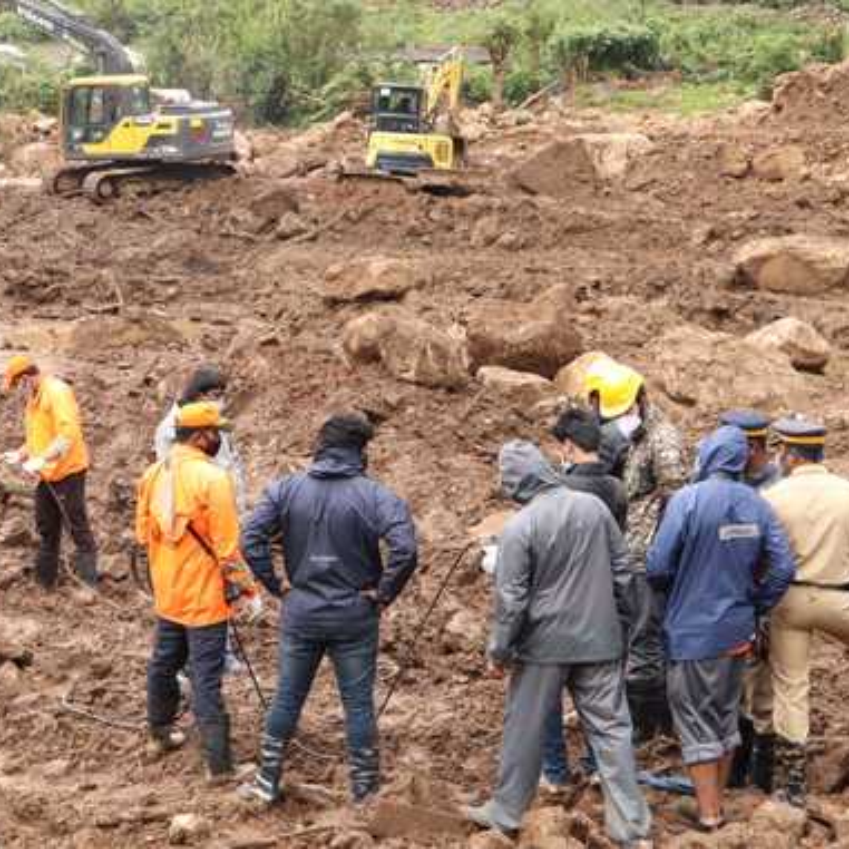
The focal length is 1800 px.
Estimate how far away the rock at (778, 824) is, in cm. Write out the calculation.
Edges: (750, 823), (806, 823)
True span ≈ 21.9 cm
Span in the image = 806 - 750 = 56 px
Depth = focal length * true span / span in the image = 1800 * 21.9 / 56 = 703.9 cm
